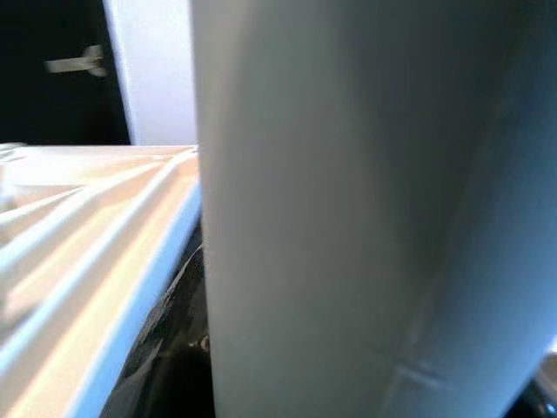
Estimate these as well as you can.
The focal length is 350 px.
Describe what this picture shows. A large, smooth grey object fills much of the view close to the camera, with a pale ridged surface to its left and a dark door with a handle behind.
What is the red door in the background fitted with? The door is black rather than red, and it has a pale metallic handle.
which is nearer, the spot at pixel (18,226) or the spot at pixel (32,266) the spot at pixel (32,266)
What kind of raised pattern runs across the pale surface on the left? Long straight ridges
From the camera, how far is the spot at pixel (181,315)? [m] ~0.062 meters
How far is the point located at (347,209) from where the picture was taken? [m] ~0.052 meters
